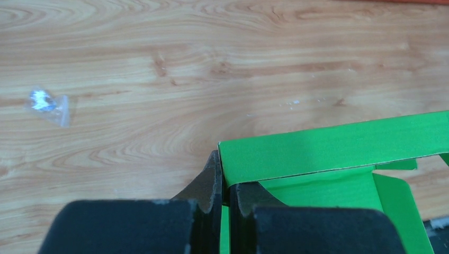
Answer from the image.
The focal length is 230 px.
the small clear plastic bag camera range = 28.8 centimetres
